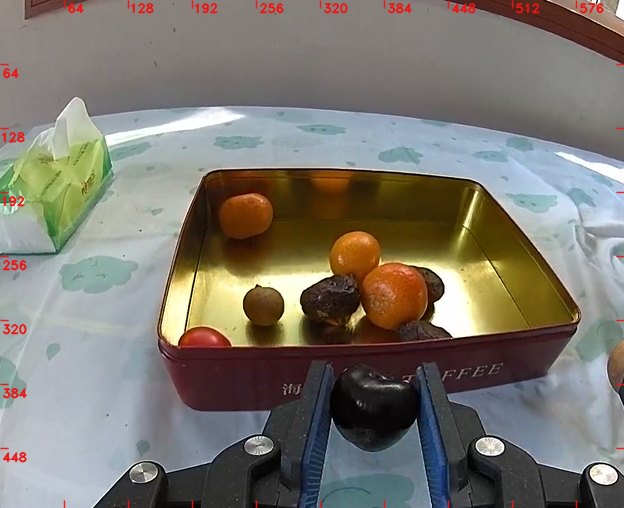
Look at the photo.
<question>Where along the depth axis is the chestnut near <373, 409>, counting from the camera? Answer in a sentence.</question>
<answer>The estimated depth of the chestnut near <373, 409> from the camera is 4.0 inches.</answer>
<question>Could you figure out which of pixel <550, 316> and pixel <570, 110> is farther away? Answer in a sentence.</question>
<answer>Checking pixel <550, 316> against pixel <570, 110>, the farther from the camera turns out to be pixel <570, 110>.</answer>
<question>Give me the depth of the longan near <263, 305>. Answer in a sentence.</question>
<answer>The photo places the longan near <263, 305> at a depth of 8.9 inches.</answer>
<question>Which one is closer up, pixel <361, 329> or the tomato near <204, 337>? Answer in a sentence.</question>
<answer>Looking at pixel <361, 329> and the tomato near <204, 337>, what sits nearer the lens is the tomato near <204, 337>.</answer>
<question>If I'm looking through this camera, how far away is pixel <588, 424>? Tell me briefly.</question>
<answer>Along the camera's viewing axis, pixel <588, 424> is 6.8 inches out.</answer>
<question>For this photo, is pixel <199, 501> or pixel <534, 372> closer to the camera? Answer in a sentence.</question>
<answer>Between pixel <199, 501> and pixel <534, 372>, the one that comes first in depth is pixel <199, 501>.</answer>
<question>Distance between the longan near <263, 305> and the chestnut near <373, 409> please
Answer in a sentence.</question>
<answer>The vector from the longan near <263, 305> to the chestnut near <373, 409> has a length of 5.2 inches.</answer>
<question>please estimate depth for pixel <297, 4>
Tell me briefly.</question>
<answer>The camera depth at pixel <297, 4> is 22.8 inches.</answer>
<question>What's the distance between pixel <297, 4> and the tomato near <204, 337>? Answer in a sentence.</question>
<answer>Between pixel <297, 4> and the tomato near <204, 337>, the distance is 24.5 inches.</answer>
